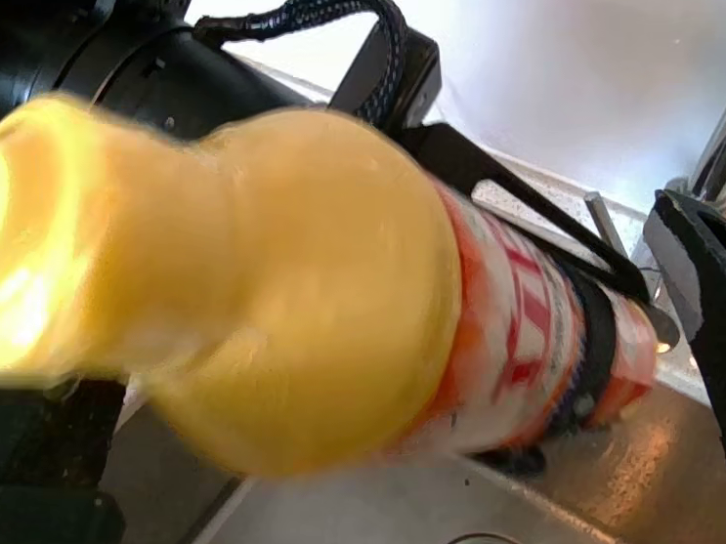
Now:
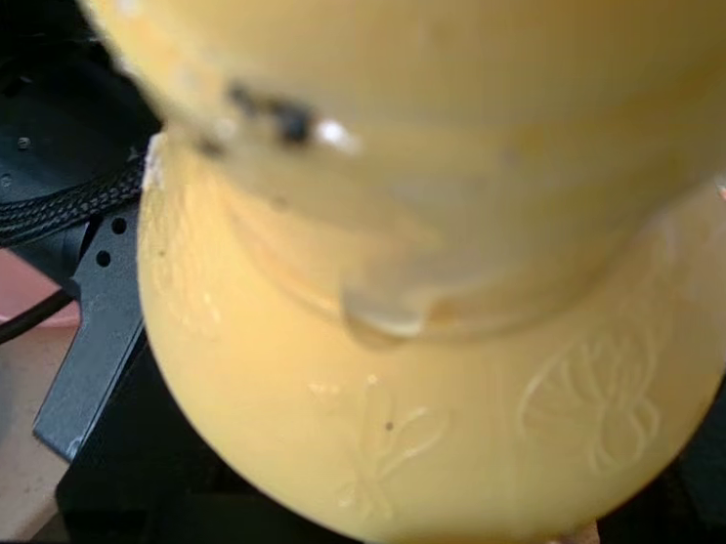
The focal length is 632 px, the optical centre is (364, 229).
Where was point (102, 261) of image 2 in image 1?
hidden
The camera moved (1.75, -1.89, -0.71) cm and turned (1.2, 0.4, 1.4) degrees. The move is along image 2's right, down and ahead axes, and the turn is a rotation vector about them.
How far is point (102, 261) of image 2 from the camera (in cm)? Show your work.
Match in image 1: hidden, so can't triangulate
Depth by eye ≈ 17.6 cm
